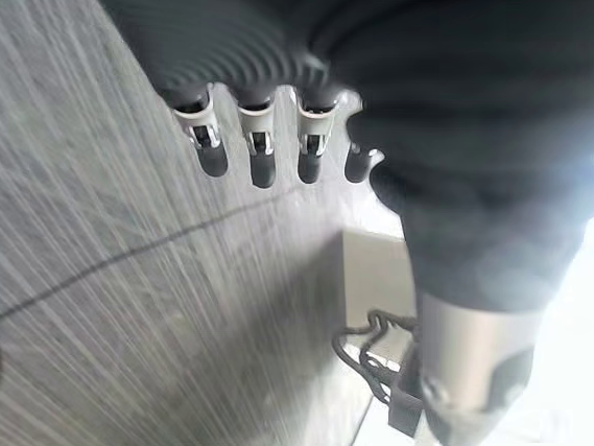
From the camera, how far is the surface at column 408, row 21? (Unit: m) 0.050 m.
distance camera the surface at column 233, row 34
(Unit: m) 0.073 m.
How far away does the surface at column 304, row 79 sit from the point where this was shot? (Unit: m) 0.093 m.
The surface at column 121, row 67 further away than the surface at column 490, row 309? Yes.
